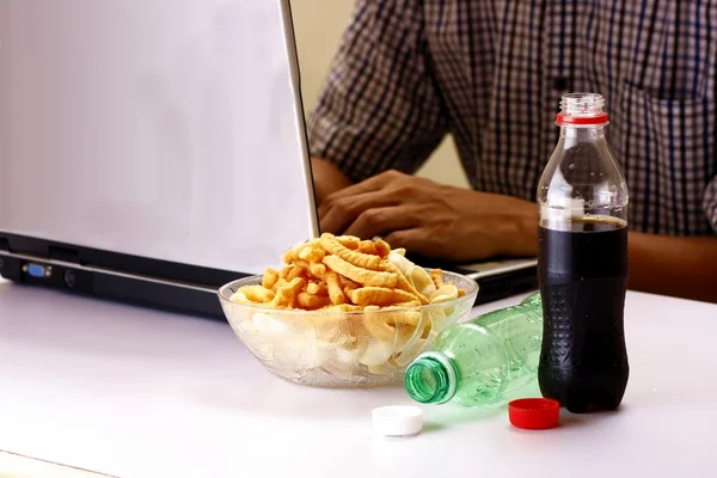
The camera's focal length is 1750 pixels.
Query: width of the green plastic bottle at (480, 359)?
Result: 5.4 cm.
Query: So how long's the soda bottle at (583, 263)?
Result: 18.7 cm.
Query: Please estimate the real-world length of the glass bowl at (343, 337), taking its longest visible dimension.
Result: 14.3 cm.
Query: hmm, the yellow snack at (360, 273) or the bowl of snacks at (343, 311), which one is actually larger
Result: The bowl of snacks.
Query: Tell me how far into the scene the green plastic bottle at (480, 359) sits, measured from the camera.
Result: 104.8 cm.
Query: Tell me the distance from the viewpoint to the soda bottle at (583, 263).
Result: 102.4 cm.
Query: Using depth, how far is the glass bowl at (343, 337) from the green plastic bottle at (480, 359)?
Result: 8.5 cm.
